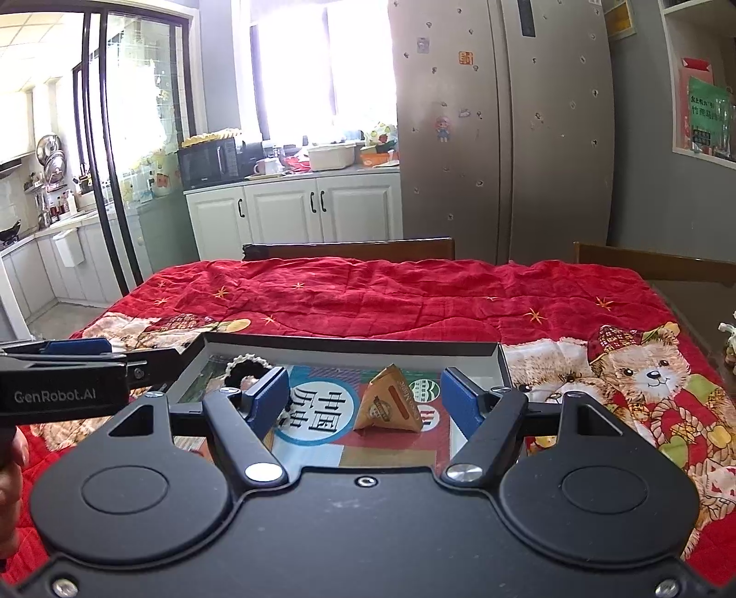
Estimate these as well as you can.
Q: Please determine whether the tan triangular packet at pixel (x=389, y=406) is closer to the camera than the point at (x=458, y=393). Reply YES or NO.
A: NO.
Q: From the camera's point of view, is the point at (x=186, y=58) or the point at (x=102, y=258) farther away?
A: point at (x=102, y=258)
Q: I want to know how far the point at (x=543, y=162) is from the camera. Answer in mm. Digits only.
A: 1147
Q: How far off is the point at (x=644, y=284) from whoever took this picture? Answer in mm. Digits only.
A: 428
